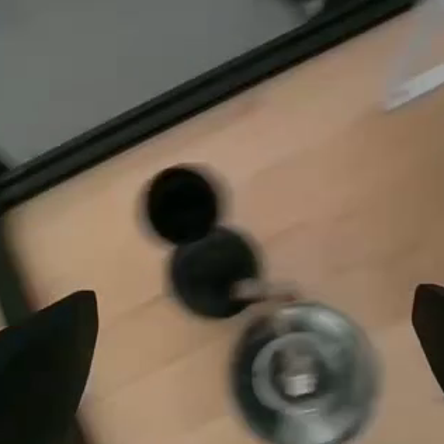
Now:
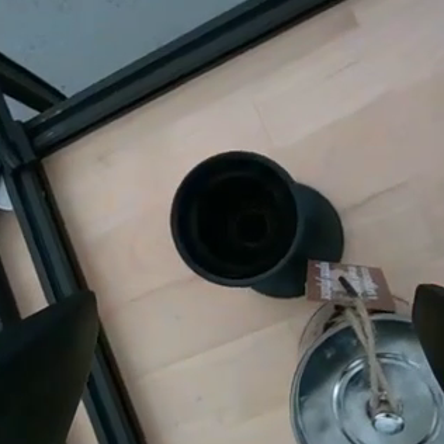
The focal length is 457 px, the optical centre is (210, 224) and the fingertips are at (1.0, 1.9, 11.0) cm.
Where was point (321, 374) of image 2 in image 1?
[254, 351]
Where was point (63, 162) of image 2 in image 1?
[22, 215]
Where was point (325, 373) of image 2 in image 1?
[256, 350]
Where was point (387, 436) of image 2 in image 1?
[302, 394]
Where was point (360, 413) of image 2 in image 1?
[281, 378]
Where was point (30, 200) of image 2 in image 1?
out of view
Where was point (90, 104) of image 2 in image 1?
[50, 165]
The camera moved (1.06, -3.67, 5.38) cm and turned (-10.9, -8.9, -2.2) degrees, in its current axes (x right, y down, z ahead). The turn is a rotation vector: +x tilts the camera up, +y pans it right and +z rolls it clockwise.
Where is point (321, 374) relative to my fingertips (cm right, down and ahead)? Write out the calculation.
Match in image 1: (254, 351)
Lens distortion: small
With the camera's turn undone = (254, 351) rotated by (10.9, 8.9, 2.2) degrees = (321, 266)
Parallax in y = 266 − 374 = -108 px
Pixels from centre = 266 − 224 = 42 px
Depth = (focal length × move down − pixels from centre × move ahead) / parallax = (457 × (-3.67) − 42 × 5.38) / (-108) = (-1677.19 − 225.96) / (-108) = -1903.15 / (-108) = 17.6 cm
Right of the camera = (x − centre x) × depth / focal length = (321 − 210) × 17.6 / 457 = 4.3 cm
Down from the camera = (y − centre y) × depth / focal length = (374 − 224) × 17.6 / 457 = 5.8 cm
Offset = (right, down, depth) − fingertips = (4.3, 5.8, 17.6) − (1.0, 1.9, 11.0) = (3.3, 3.9, 6.6) cm
Between the fingers? no
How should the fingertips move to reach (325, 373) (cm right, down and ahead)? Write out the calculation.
Match in image 1: (256, 350)
Lens distortion: small
With the camera's turn undone = (256, 350) rotated by (10.9, 8.9, 2.2) degrees = (324, 265)
Parallax in y = 265 − 373 = -108 px
Pixels from centre = 265 − 224 = 41 px
Depth = (focal length × move down − pixels from centre × move ahead) / parallax = (457 × (-3.67) − 41 × 5.38) / (-108) = (-1677.19 − 220.58) / (-108) = -1897.77 / (-108) = 17.6 cm
Right of the camera = (x − centre x) × depth / focal length = (325 − 210) × 17.6 / 457 = 4.4 cm
Down from the camera = (y − centre y) × depth / focal length = (373 − 224) × 17.6 / 457 = 5.7 cm
Offset = (right, down, depth) − fingertips = (4.4, 5.7, 17.6) − (1.0, 1.9, 11.0) = (3.4, 3.8, 6.6) cm
Between the fingers? no
